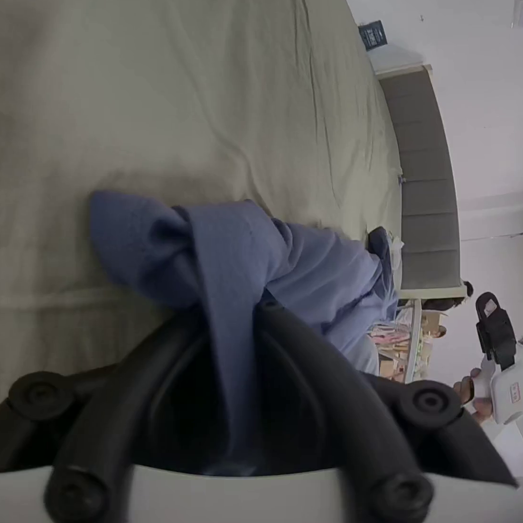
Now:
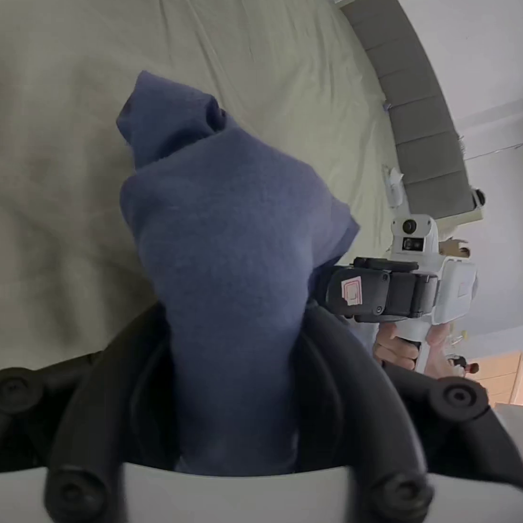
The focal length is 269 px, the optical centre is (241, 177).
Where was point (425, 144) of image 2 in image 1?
[428, 220]
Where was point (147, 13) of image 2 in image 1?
[297, 92]
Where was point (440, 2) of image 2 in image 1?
[469, 91]
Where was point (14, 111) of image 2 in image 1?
[250, 144]
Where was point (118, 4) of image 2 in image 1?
[286, 81]
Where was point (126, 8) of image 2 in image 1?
[289, 86]
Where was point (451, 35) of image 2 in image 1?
[472, 123]
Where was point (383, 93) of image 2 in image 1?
[400, 167]
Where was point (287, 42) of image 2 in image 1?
[350, 120]
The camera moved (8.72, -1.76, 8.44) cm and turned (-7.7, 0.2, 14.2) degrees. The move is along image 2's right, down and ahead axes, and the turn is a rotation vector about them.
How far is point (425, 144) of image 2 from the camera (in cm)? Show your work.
Match in image 1: (428, 220)
Lens distortion: too large to triangulate
Depth by eye ≈ 91.3 cm
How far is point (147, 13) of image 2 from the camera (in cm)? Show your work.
Match in image 1: (297, 92)
Lens distortion: too large to triangulate
Depth by eye ≈ 14.5 cm
